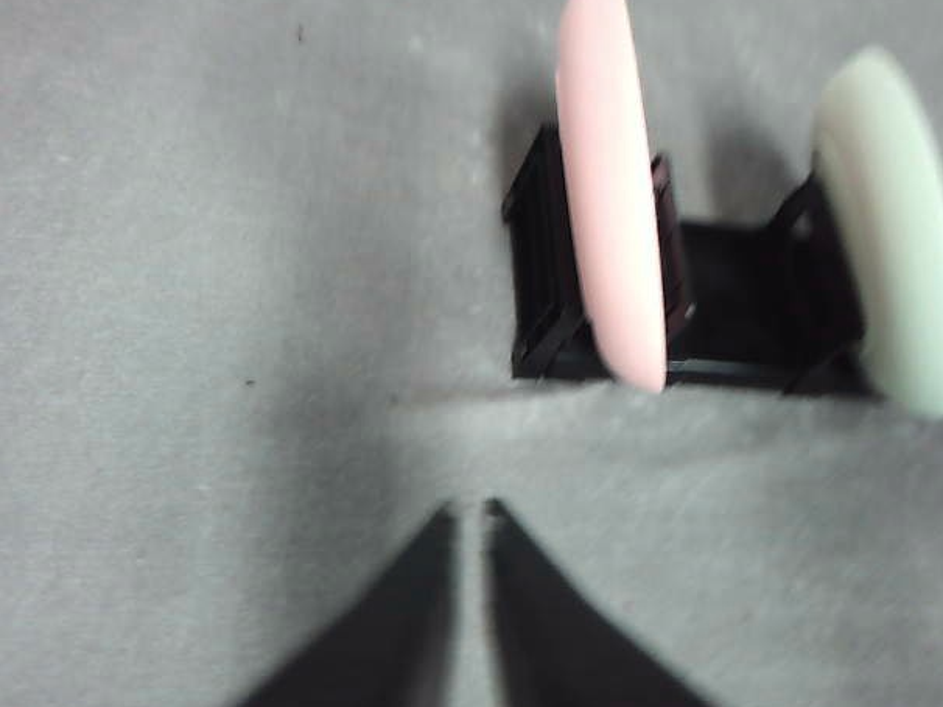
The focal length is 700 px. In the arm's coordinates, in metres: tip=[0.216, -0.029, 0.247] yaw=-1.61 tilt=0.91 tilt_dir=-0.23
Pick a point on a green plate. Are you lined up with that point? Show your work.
Green plate: at (889, 235)
Where the gripper would land if lowered straight down: (354, 671)
Offset right in the image ≈ 0.209 m
Offset up in the image ≈ 0.166 m
Image right, in the arm's axes = (cos(yaw), sin(yaw)) = (cos(-1.61), sin(-1.61)) = (-0.039, -0.999)
Image up, in the arm's axes = (-sin(yaw), cos(yaw)) = (0.999, -0.039)
Move = offset right · image right + offset up · image up = 0.209 · (-0.039, -0.999) + 0.166 · (0.999, -0.039) = (0.158, -0.215) m
Goal = tip + move = (0.216, -0.029) + (0.158, -0.215) = (0.374, -0.244) m
Distance to move = √(0.158² + (-0.215)²) = 0.267 m
Lined up (within 0.02 m)? 0.267 ≥ 0.02, so no
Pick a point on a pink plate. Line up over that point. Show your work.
Pink plate: at (609, 182)
Where the gripper would land if lowered straight down: (354, 671)
Offset right in the image ≈ 0.067 m
Offset up in the image ≈ 0.152 m
Image right, in the arm's axes = (cos(yaw), sin(yaw)) = (cos(-1.61), sin(-1.61)) = (-0.039, -0.999)
Image up, in the arm's axes = (-sin(yaw), cos(yaw)) = (0.999, -0.039)
Move = offset right · image right + offset up · image up = 0.067 · (-0.039, -0.999) + 0.152 · (0.999, -0.039) = (0.149, -0.073) m
Goal = tip + move = (0.216, -0.029) + (0.149, -0.073) = (0.365, -0.102) m
Distance to move = √(0.149² + (-0.073)²) = 0.166 m
Lined up before the move (within 0.02 m)? 0.166 ≥ 0.02, so no
